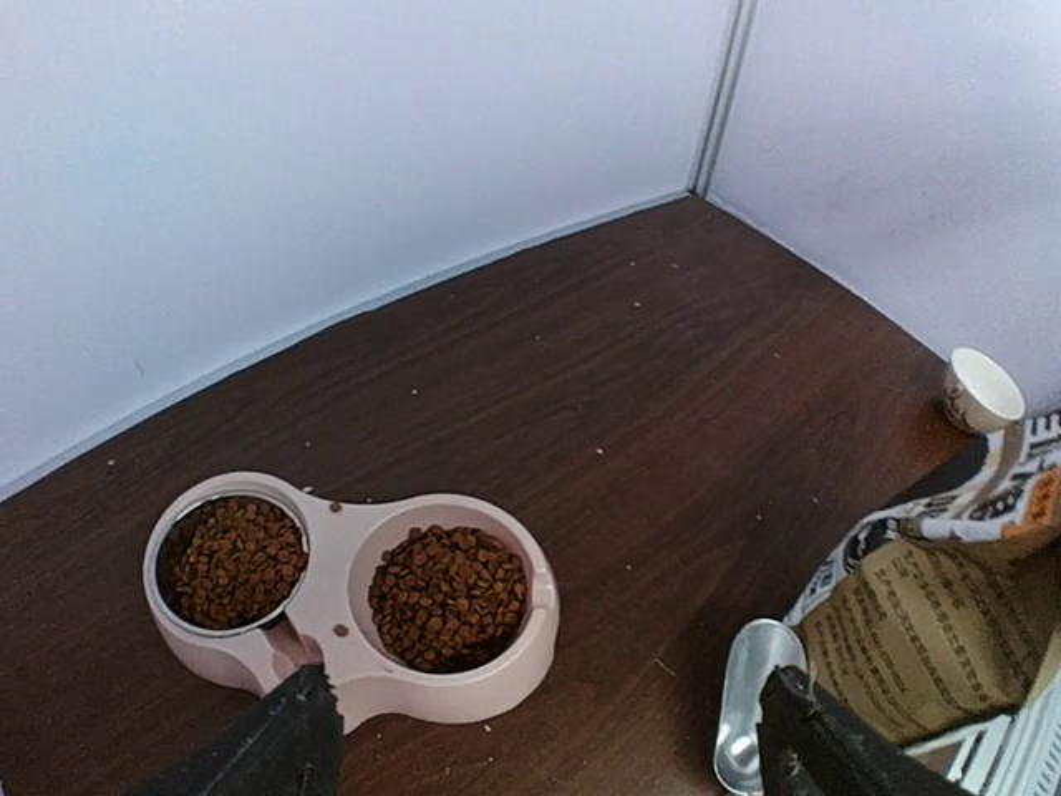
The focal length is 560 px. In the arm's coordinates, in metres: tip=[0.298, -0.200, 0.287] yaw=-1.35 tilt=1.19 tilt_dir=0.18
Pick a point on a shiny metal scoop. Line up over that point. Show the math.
Shiny metal scoop: at (765, 645)
Where the gripper would land: below the image
Gap right in the image ≈ 0.156 m
Gap up in the image ≈ 0.086 m
Image right, in the arm's axes = (cos(yaw), sin(yaw)) = (cos(-1.35), sin(-1.35)) = (0.219, -0.976)
Image up, in the arm's axes = (-sin(yaw), cos(yaw)) = (0.976, 0.219)
Move = gap right · image right + gap up · image up = 0.156 · (0.219, -0.976) + 0.086 · (0.976, 0.219) = (0.118, -0.133) m
Goal = tip + move = (0.298, -0.200) + (0.118, -0.133) = (0.416, -0.333) m
Length of the move = √(0.118² + (-0.133)²) = 0.178 m
Lined up to begin with (within 0.02 m)? 0.178 ≥ 0.02, so no
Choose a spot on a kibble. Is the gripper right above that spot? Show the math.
Kibble: at (448, 592)
Where the gripper would land: below the image
Gap right in the image ≈ -0.046 m
Gap up in the image ≈ 0.129 m
Image right, in the arm's axes = (cos(yaw), sin(yaw)) = (cos(-1.35), sin(-1.35)) = (0.219, -0.976)
Image up, in the arm's axes = (-sin(yaw), cos(yaw)) = (0.976, 0.219)
Move = gap right · image right + gap up · image up = -0.046 · (0.219, -0.976) + 0.129 · (0.976, 0.219) = (0.116, 0.073) m
Goal = tip + move = (0.298, -0.200) + (0.116, 0.073) = (0.414, -0.127) m
Length of the move = √(0.116² + 0.073²) = 0.137 m
Lined up (within 0.02 m)? 0.137 ≥ 0.02, so no
